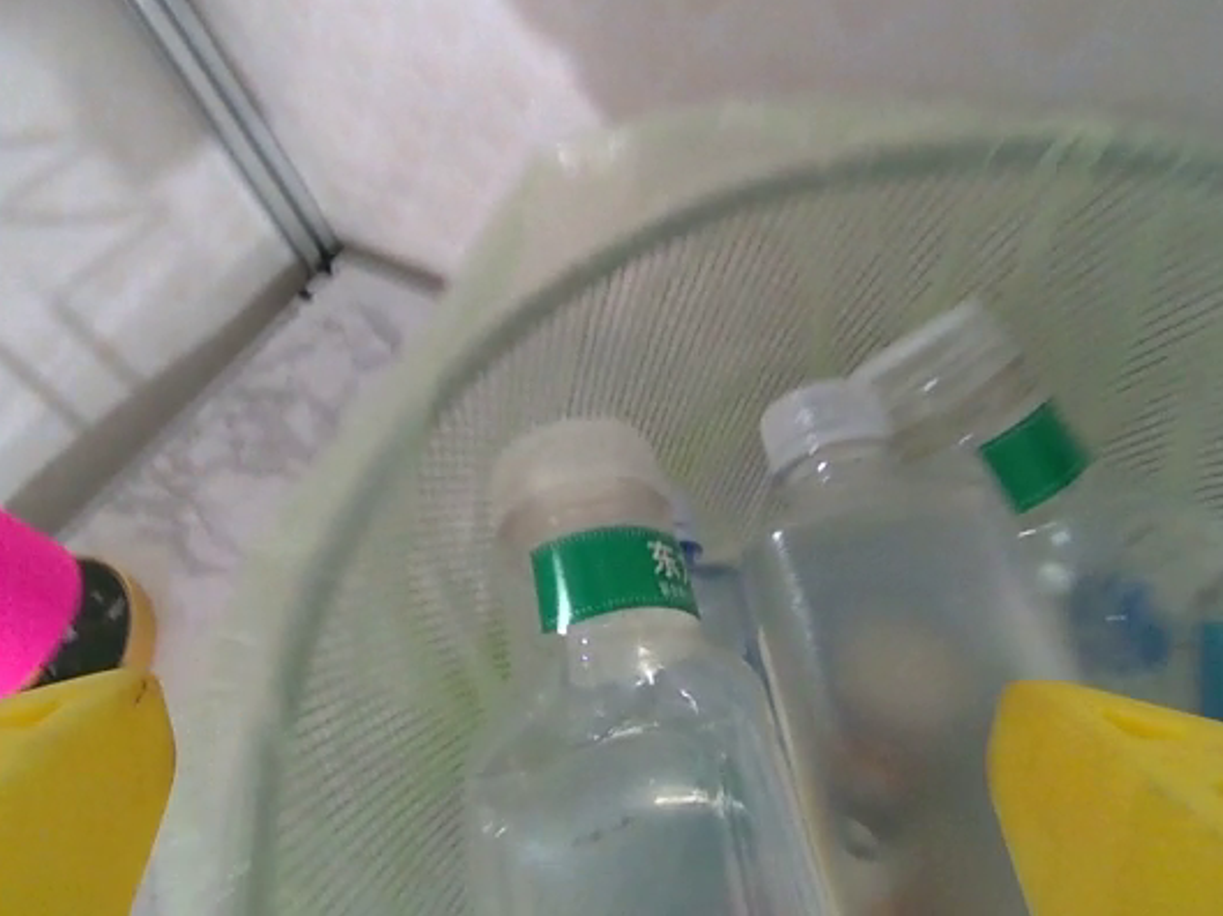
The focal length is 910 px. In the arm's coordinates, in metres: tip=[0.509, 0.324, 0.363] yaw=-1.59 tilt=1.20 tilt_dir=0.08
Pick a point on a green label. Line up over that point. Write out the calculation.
Green label: at (613, 577)
Where the gripper would land: (696, 904)
Offset right in the image ≈ -0.011 m
Offset up in the image ≈ 0.058 m
Image right, in the arm's axes = (cos(yaw), sin(yaw)) = (cos(-1.59), sin(-1.59)) = (-0.019, -1.000)
Image up, in the arm's axes = (-sin(yaw), cos(yaw)) = (1.000, -0.019)
Move = offset right × image right + offset up × image up = -0.011 × (-0.019, -1.000) + 0.058 × (1.000, -0.019) = (0.058, 0.010) m
Goal = tip + move = (0.509, 0.324) + (0.058, 0.010) = (0.567, 0.334) m
Length of the move = √(0.058² + 0.010²) = 0.059 m
Lined up already (within 0.02 m)? 0.059 ≥ 0.02, so no
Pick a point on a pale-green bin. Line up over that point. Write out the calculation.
Pale-green bin: at (380, 436)
Where the gripper would land: (696, 904)
Offset right in the image ≈ -0.057 m
Offset up in the image ≈ 0.086 m
Image right, in the arm's axes = (cos(yaw), sin(yaw)) = (cos(-1.59), sin(-1.59)) = (-0.019, -1.000)
Image up, in the arm's axes = (-sin(yaw), cos(yaw)) = (1.000, -0.019)
Move = offset right × image right + offset up × image up = -0.057 × (-0.019, -1.000) + 0.086 × (1.000, -0.019) = (0.087, 0.055) m
Goal = tip + move = (0.509, 0.324) + (0.087, 0.055) = (0.596, 0.379) m
Length of the move = √(0.087² + 0.055²) = 0.103 m
Lined up already (within 0.02 m)? 0.103 ≥ 0.02, so no
